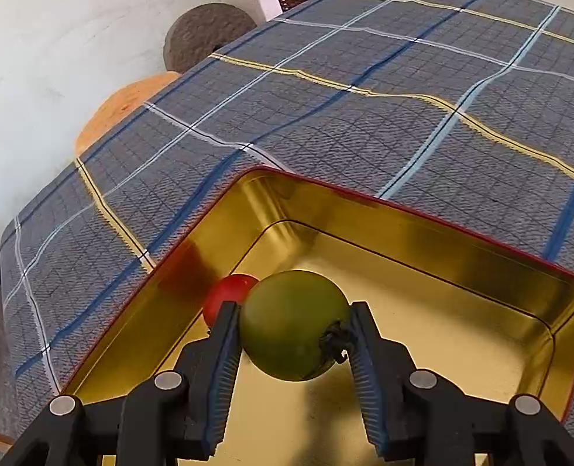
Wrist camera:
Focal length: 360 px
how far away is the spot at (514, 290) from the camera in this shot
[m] That's 0.130 meters.
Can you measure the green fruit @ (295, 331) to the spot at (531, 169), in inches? Roughly 7.2 inches.
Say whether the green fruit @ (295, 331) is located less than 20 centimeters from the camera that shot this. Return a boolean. True
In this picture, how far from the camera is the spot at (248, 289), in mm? The spot at (248, 289) sits about 169 millimeters away.
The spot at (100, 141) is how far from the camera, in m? 0.382 meters, roughly.
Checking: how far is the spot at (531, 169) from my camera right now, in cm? 18.5 centimeters or so.
